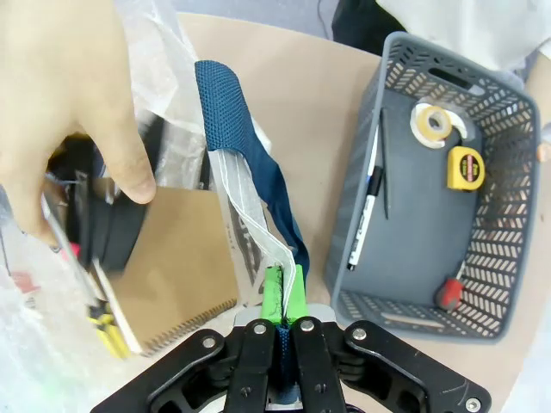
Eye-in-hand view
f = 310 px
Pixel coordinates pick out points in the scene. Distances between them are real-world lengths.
line length pixel [312, 85] to pixel [195, 164]: 19.4 cm
line length pixel [236, 25] to pixel [452, 101]: 33.1 cm
line length pixel [374, 236] to pixel [145, 397]: 37.6 cm
pixel [195, 164] camera range: 37.3 cm
distance camera to pixel [312, 85]: 41.0 cm
pixel [236, 25] distance from lens: 40.1 cm
